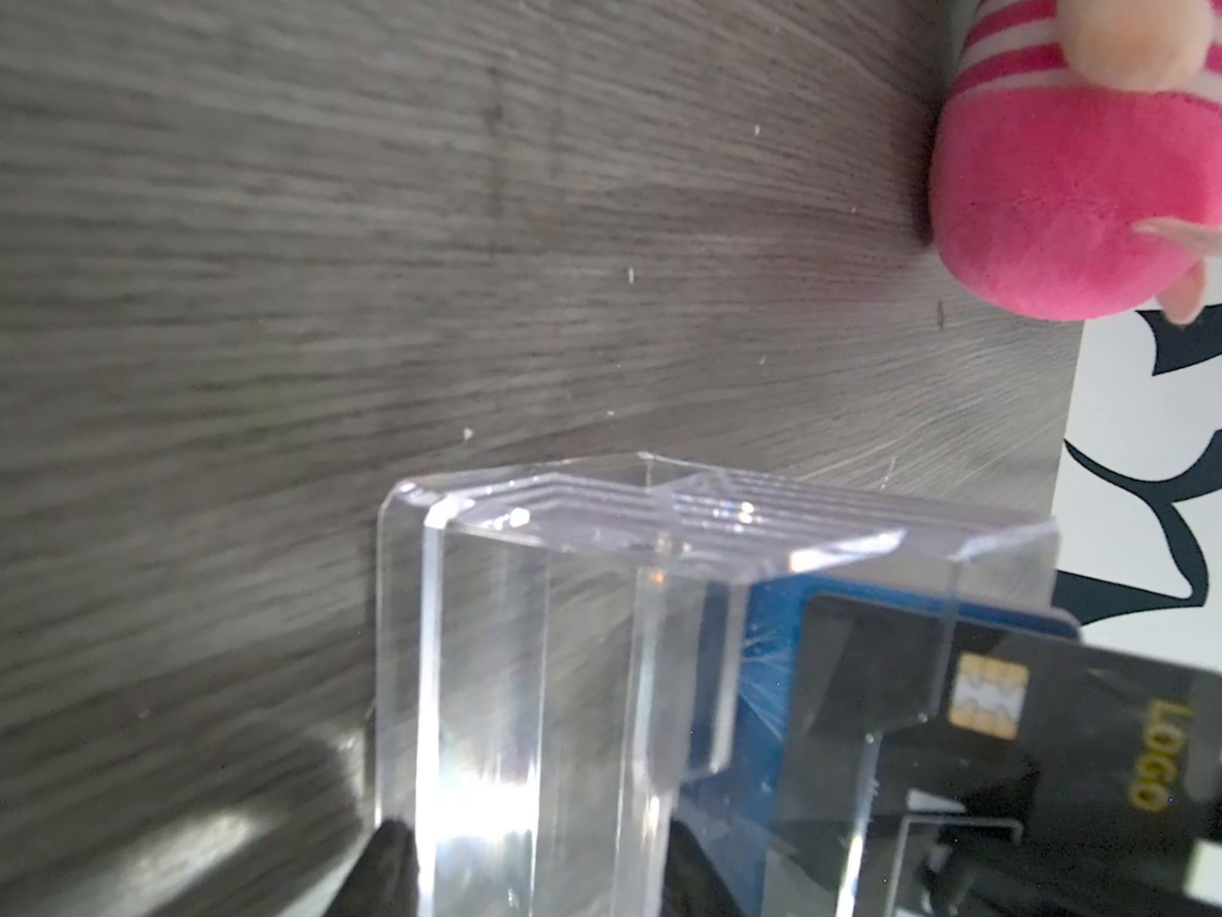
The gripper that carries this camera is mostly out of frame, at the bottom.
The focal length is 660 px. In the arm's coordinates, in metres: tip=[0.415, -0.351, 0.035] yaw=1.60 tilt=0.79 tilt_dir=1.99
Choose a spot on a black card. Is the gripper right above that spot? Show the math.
Black card: pixel (1073, 738)
Where the gripper would land: (447, 819)
Offset right in the picture ≈ 0.061 m
Offset up in the picture ≈ 0.017 m
Picture right, in the arm's axes = (cos(yaw), sin(yaw)) = (cos(1.60), sin(1.60)) = (-0.029, 1.000)
Picture up, in the arm's axes = (-sin(yaw), cos(yaw)) = (-1.000, -0.029)
Move = offset right · picture right + offset up · picture up = 0.061 · (-0.029, 1.000) + 0.017 · (-1.000, -0.029) = (-0.019, 0.061) m
New position = tip + move = (0.415, -0.351) + (-0.019, 0.061) = (0.396, -0.290) m
Length of the move = √((-0.019)² + 0.061²) = 0.064 m
Lined up (within 0.02 m)? 0.064 ≥ 0.02, so no
